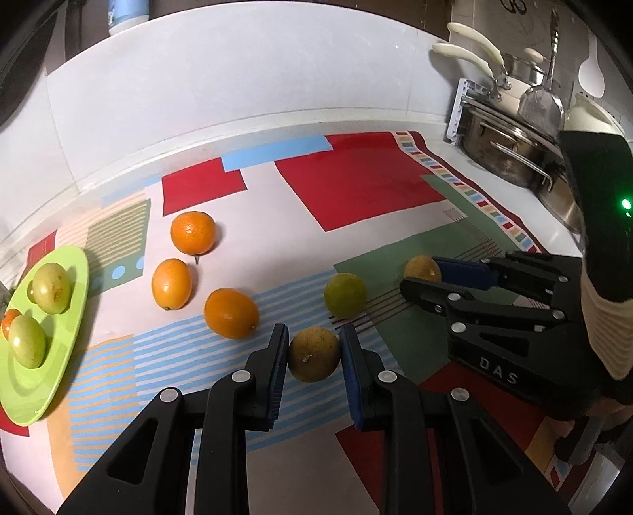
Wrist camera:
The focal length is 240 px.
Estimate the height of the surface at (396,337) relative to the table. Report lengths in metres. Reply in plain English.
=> It's 0.000 m up.
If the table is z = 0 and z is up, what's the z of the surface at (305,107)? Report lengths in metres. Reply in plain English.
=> Its height is 0.062 m.
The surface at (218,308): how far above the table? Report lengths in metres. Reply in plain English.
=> Its height is 0.025 m.
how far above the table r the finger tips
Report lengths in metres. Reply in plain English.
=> The drop is 0.019 m.
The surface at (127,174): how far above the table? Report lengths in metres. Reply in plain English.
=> Its height is 0.034 m.
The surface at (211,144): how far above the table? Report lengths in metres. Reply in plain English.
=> It's 0.034 m up.
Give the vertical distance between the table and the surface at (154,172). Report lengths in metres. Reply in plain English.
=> It's 0.023 m up.
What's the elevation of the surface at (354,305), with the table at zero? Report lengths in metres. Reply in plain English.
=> Its height is 0.015 m.
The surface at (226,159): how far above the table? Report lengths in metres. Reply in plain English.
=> Its height is 0.015 m.
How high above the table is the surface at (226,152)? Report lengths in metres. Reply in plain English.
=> Its height is 0.018 m.
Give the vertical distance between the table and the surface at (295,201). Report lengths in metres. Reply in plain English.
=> It's 0.000 m up.
